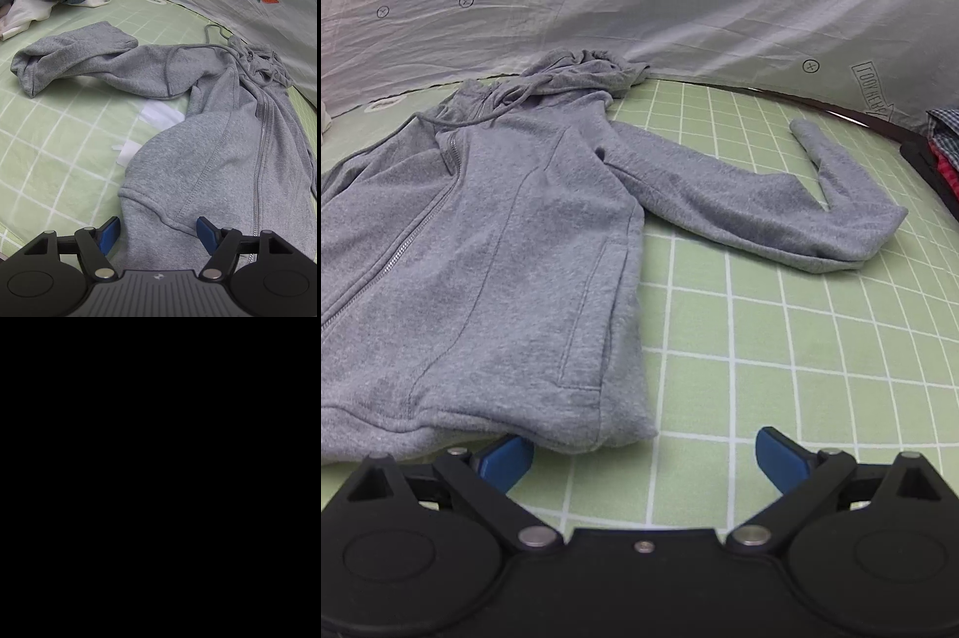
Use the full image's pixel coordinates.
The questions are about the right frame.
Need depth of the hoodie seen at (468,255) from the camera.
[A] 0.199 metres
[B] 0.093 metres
A
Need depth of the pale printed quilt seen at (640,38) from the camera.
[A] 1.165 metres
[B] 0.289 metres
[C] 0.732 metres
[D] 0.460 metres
D
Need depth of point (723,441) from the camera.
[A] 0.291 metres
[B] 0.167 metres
B
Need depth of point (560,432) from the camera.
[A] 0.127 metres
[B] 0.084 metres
A
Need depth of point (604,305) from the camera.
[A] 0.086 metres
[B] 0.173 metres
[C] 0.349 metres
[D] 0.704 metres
B
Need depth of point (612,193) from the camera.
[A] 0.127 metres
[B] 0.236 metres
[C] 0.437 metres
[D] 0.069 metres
B
